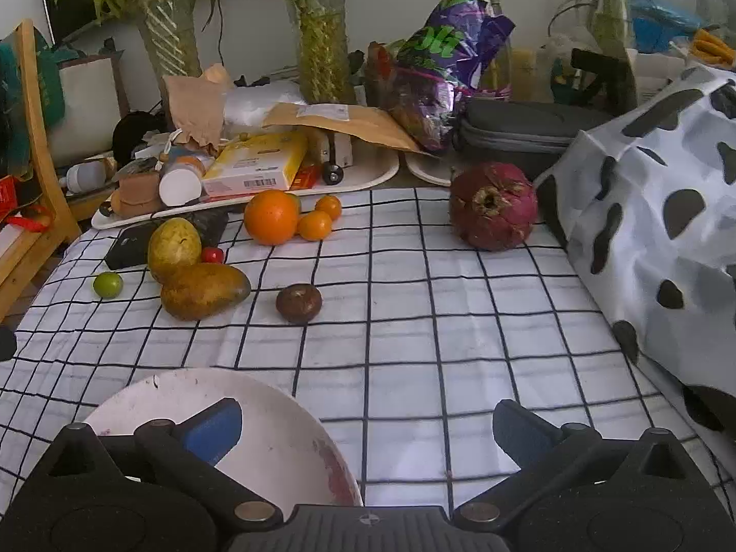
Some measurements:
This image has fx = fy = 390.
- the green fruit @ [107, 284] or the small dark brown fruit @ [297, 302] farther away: green fruit
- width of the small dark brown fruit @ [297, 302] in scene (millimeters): 34
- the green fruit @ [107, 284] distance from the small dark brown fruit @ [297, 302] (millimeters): 214
